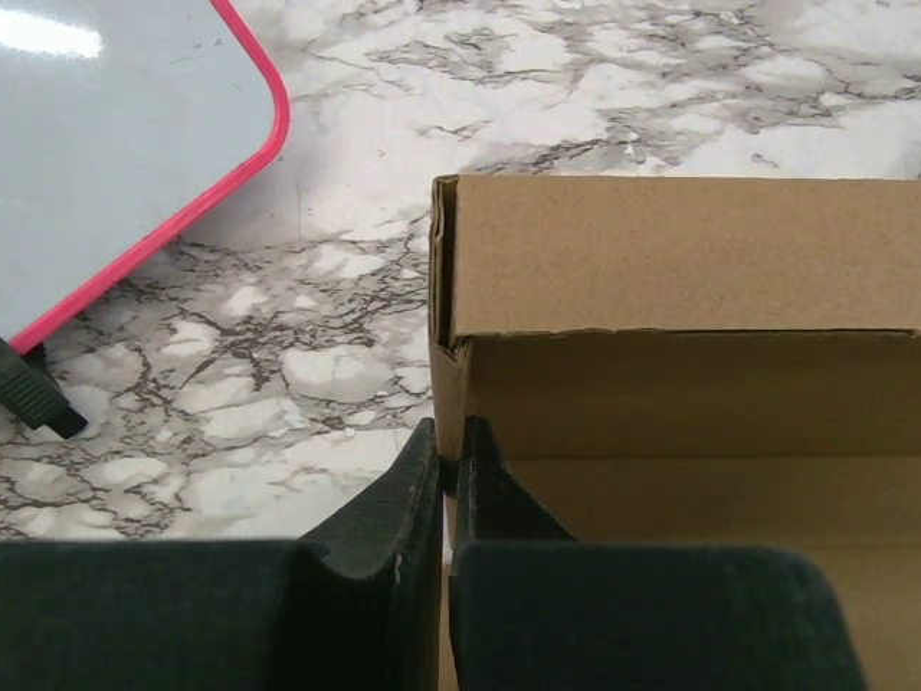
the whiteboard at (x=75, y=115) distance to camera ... 19.6 centimetres
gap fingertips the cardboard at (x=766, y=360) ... 7.5 centimetres
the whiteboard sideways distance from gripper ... 12.3 centimetres left
